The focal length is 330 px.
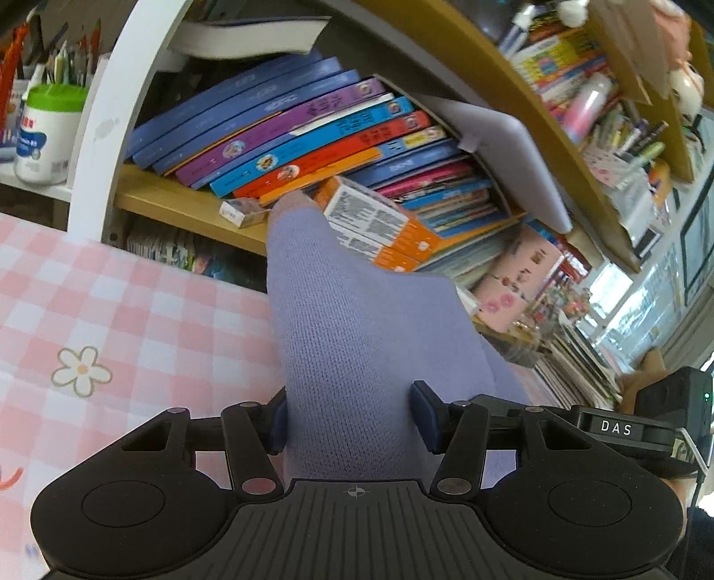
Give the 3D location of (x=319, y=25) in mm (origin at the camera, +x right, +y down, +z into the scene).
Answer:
(-33, -244, 208)

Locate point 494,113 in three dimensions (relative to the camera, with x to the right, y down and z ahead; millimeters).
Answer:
(133, -191, 265)

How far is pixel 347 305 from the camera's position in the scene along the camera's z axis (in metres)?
0.143

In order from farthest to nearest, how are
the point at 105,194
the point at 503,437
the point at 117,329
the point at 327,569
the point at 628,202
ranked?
the point at 628,202
the point at 105,194
the point at 117,329
the point at 503,437
the point at 327,569

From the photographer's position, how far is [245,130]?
289 mm

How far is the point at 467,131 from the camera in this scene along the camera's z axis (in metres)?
0.323

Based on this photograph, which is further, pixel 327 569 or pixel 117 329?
pixel 117 329

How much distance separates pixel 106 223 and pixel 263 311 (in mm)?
168

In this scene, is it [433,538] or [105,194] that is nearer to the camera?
[433,538]

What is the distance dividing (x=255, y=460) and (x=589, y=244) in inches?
28.59

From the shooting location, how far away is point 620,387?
0.474 metres

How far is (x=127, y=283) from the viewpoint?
0.213m

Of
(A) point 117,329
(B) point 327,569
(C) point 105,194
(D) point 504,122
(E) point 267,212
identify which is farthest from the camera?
(E) point 267,212

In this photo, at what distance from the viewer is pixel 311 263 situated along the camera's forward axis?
0.156 meters

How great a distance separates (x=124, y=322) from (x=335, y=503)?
0.204 metres

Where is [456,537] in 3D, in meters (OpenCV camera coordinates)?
(0.017, 0.038, 0.045)

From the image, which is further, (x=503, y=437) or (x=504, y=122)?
(x=504, y=122)

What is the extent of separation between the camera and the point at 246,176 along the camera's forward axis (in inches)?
12.48

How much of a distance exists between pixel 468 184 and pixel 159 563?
452mm

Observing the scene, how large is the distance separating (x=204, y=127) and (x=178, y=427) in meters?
0.306

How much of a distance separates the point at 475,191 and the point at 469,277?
0.141m

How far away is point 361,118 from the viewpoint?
31.6 cm

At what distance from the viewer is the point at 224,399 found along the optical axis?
0.194 metres
